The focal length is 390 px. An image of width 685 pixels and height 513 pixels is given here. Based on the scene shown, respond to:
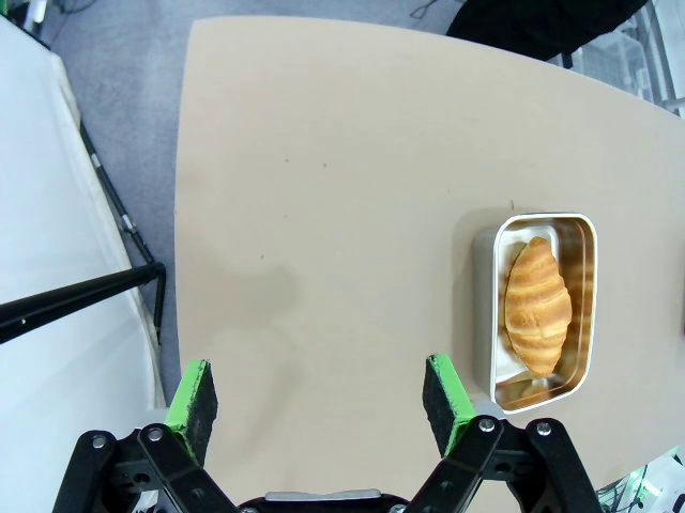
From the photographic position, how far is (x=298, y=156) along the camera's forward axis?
1.072ft

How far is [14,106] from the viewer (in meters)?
0.74

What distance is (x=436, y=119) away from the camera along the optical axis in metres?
0.34

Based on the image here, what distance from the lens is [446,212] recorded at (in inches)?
13.80

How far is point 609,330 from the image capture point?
396 mm

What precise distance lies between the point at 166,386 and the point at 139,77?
1047mm

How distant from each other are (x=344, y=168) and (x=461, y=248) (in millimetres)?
134

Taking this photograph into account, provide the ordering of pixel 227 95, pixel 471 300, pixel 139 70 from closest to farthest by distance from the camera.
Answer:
pixel 227 95
pixel 471 300
pixel 139 70

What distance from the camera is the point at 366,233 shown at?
1.119 feet

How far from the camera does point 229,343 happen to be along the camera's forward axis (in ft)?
1.09

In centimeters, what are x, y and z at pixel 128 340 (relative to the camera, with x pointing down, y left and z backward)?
(21.3, 57.9, -98.0)

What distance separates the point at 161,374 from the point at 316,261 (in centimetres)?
103.7

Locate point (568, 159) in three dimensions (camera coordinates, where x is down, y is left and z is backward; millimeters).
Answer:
(-117, -260, -367)

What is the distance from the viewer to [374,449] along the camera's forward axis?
1.188 feet

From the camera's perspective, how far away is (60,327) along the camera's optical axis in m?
0.70

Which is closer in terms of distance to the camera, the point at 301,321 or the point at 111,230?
the point at 301,321

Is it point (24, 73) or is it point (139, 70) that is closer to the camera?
point (24, 73)

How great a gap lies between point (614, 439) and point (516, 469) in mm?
528

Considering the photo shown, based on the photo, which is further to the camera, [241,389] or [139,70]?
[139,70]

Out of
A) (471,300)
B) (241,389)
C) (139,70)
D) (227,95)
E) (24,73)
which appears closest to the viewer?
(227,95)

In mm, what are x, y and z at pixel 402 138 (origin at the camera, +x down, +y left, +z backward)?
(-116, -63, -338)

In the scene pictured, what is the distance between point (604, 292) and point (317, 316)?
0.34m

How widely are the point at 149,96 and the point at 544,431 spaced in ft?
4.53
